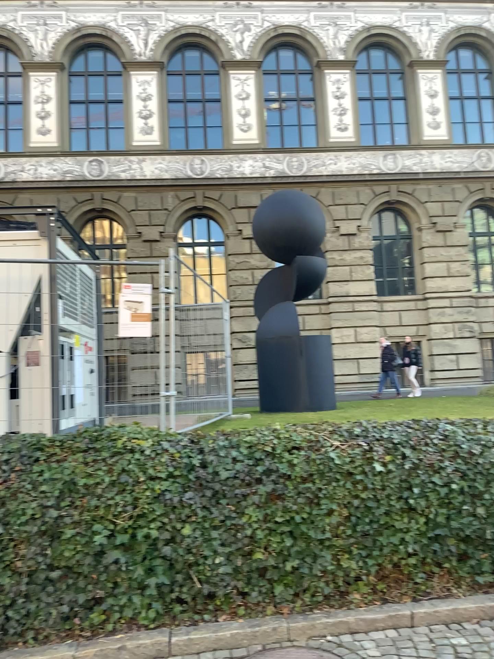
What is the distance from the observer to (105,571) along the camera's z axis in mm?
3693

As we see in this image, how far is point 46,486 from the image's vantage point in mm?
3766

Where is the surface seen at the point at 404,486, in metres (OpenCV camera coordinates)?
(1.14, 1.18, 3.94)

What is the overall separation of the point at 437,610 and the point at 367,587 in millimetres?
470

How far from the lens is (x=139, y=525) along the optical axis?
3.74 metres

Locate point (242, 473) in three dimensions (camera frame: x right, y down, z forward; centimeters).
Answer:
(-3, 107, 388)

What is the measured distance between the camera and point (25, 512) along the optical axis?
12.1 ft

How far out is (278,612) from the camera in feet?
12.1

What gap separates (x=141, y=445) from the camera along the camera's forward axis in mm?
3979

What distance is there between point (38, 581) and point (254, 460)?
164 cm

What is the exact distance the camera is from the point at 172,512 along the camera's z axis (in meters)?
3.77

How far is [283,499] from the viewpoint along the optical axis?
3844 millimetres

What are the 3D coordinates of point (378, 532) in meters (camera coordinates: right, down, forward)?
(0.94, 1.49, 3.87)

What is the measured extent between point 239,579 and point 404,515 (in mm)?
1245

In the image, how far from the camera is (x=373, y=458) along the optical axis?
397cm
